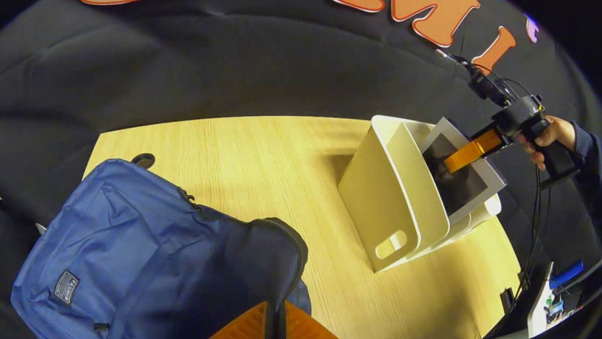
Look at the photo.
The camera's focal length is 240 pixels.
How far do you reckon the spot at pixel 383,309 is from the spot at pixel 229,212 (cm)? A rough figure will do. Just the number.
34
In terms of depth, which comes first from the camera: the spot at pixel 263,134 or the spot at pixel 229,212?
spot at pixel 229,212
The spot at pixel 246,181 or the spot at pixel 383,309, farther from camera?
spot at pixel 246,181
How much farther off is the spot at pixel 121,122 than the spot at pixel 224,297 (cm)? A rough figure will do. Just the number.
24
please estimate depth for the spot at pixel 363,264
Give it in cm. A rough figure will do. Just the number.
39
